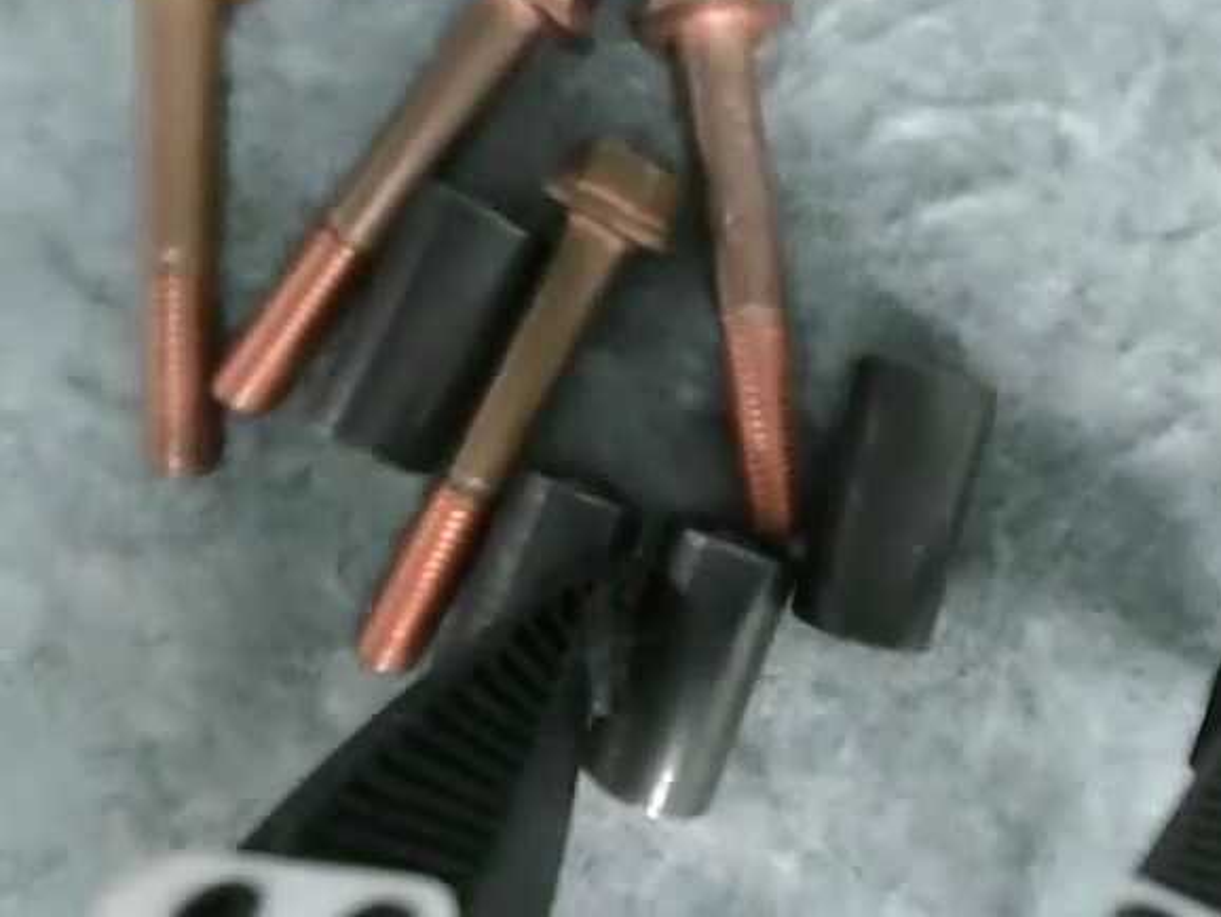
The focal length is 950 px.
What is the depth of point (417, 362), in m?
0.117
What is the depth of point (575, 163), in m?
0.118
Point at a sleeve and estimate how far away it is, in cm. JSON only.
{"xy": [689, 672], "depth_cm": 11.5}
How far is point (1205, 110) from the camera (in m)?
0.123
